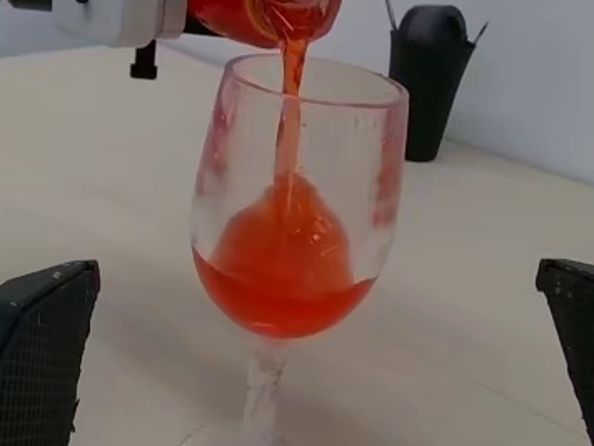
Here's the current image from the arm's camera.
- how far away is pixel (92,289) from the camera in this shot
I need it in cm. Just the number.
= 10.1
- What distance separates pixel (89,182) from the camera (cm)? Just the number.
= 50.1
- What's the depth of pixel (456,25) in this frame (cm)? Just the number.
= 64.5
